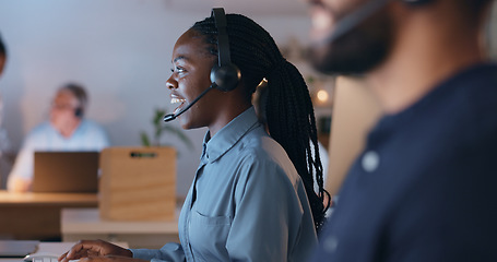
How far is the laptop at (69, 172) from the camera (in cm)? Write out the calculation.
Edges: (33, 171), (98, 172)
Real size: about 37.2 cm
Size in the image = sqrt((98 - 33)^2 + (172 - 171)^2) = 65 px
Focal length: about 610 px
Depth = focal length * real size / size in the image = 610 * 37.2 / 65 = 349.1 cm
